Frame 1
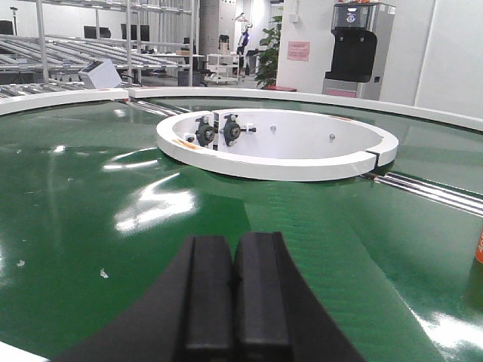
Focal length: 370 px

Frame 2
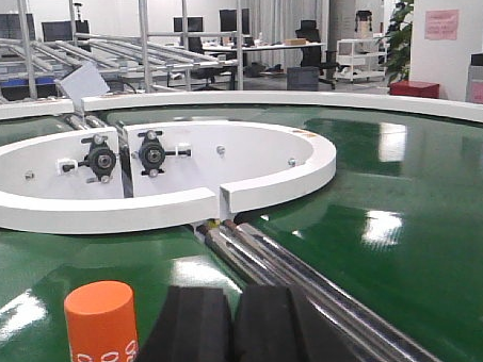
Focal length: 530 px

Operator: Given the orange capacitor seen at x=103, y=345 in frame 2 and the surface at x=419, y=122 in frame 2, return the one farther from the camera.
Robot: the surface at x=419, y=122 in frame 2
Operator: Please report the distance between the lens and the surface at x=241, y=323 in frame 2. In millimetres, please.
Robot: 102 mm
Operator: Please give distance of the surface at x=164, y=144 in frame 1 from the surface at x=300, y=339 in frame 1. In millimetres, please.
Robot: 741 mm
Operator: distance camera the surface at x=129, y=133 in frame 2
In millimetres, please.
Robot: 1124 mm
